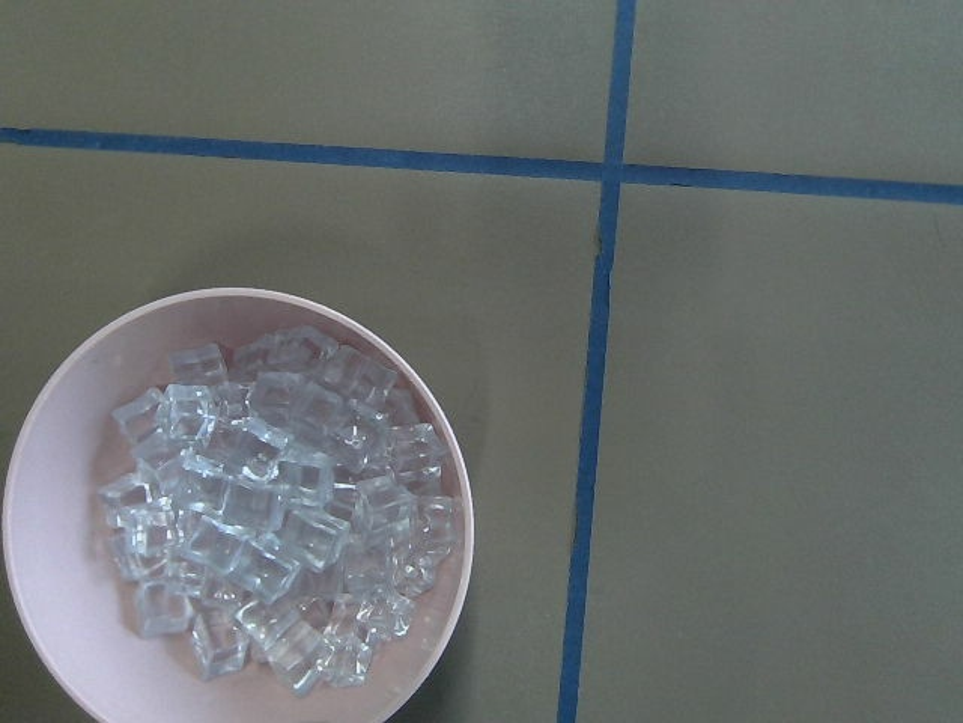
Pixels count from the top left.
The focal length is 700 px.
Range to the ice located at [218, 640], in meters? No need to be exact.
0.34 meters

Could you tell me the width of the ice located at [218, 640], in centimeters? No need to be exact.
3 centimeters

